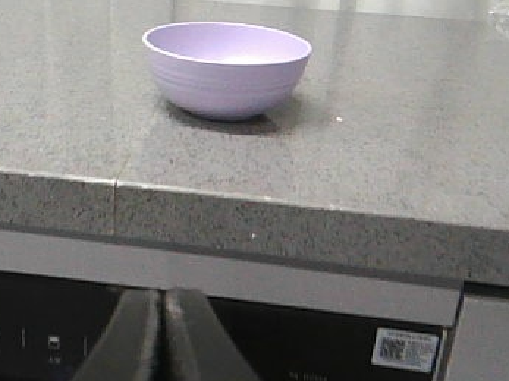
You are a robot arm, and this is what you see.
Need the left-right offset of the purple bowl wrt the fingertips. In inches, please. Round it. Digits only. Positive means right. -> 2
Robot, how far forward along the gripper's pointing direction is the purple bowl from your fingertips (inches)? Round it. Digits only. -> 16
